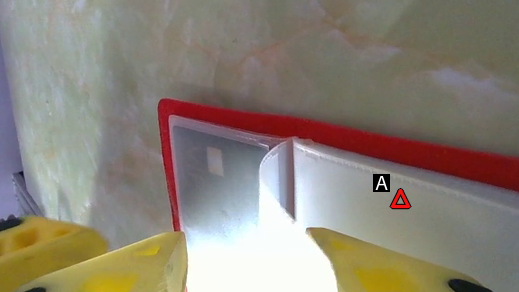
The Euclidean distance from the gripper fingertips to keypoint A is 4.2 cm.
